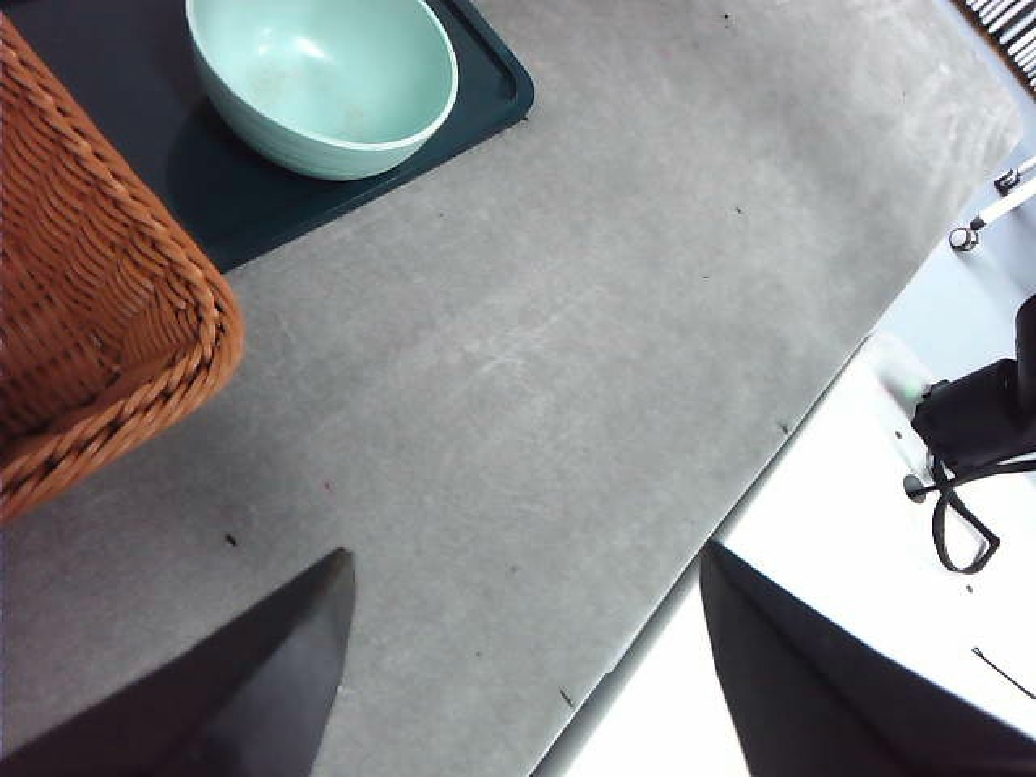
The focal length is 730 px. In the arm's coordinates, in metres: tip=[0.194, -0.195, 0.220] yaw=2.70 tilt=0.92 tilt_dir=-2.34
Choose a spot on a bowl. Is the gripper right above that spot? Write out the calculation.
Bowl: at (324, 80)
Where the gripper would land: (330, 696)
Error right in the picture ≈ -0.044 m
Error up in the picture ≈ 0.300 m
Picture right, in the arm's axes = (cos(yaw), sin(yaw)) = (cos(2.70), sin(2.70)) = (-0.904, 0.427)
Picture up, in the arm's axes = (-sin(yaw), cos(yaw)) = (-0.427, -0.904)
Move = error right * picture right + error up * picture up = -0.044 * (-0.904, 0.427) + 0.300 * (-0.427, -0.904) = (-0.088, -0.290) m
Target = tip + move = (0.194, -0.195) + (-0.088, -0.290) = (0.106, -0.485) m
Length of the move = sqrt((-0.088)^2 + (-0.290)^2) = 0.303 m
Lined up (within 0.02 m)? 0.303 >= 0.02, so no
